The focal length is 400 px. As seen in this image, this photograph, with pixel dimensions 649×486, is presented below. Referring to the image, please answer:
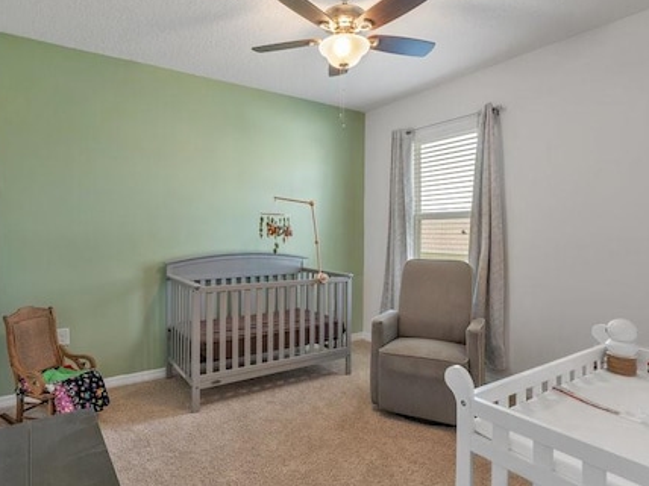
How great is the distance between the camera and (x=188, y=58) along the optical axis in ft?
9.61

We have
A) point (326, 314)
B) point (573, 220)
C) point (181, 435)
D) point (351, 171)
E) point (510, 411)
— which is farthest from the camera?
point (351, 171)

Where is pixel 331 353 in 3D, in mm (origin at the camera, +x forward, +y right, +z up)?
(3324, 42, -891)

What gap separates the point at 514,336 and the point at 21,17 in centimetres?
390

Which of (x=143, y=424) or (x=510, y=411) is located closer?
(x=510, y=411)

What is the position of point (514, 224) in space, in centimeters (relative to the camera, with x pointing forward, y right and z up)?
(309, 139, 14)

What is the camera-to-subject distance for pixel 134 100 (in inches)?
118

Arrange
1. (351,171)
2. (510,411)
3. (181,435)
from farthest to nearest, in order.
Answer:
(351,171)
(181,435)
(510,411)

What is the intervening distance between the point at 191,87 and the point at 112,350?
2.18 m

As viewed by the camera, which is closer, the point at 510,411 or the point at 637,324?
the point at 510,411

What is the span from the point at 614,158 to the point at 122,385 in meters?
3.69

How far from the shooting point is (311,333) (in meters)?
3.21

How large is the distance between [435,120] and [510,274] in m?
1.49

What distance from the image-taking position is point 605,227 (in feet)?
8.66

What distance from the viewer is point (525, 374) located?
4.94 feet

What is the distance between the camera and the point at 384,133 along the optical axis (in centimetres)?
420

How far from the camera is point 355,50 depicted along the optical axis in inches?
77.5

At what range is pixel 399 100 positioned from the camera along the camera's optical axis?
398 cm

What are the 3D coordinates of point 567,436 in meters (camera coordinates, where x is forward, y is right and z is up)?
(1.06, 0.59, -0.48)

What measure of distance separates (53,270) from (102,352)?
0.70m

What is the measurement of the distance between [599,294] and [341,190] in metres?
2.41

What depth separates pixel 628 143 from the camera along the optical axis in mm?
2523
